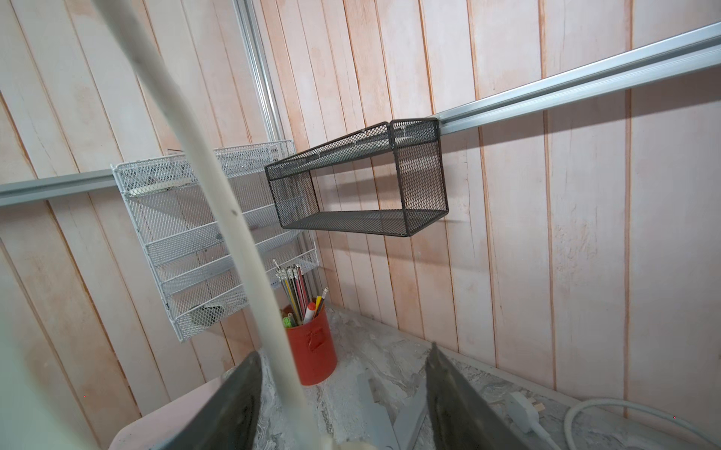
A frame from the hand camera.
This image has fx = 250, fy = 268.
Along the line the hand is pointing, how far ahead of the fingertips does the red pen cup lie?
A: 0.160 m
B: 0.253 m
B

Looking at the image, how far left or right of the fingertips is the red pen cup?
A: 0.069 m to the right
B: 0.069 m to the left
B

